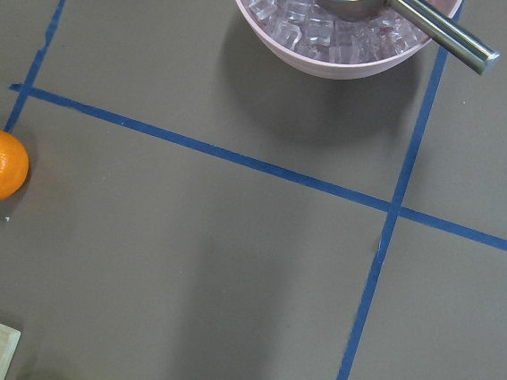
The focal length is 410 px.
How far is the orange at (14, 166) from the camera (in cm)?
40.2
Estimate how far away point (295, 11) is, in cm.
38.2
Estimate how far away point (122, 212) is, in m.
0.41
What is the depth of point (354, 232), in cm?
39.8
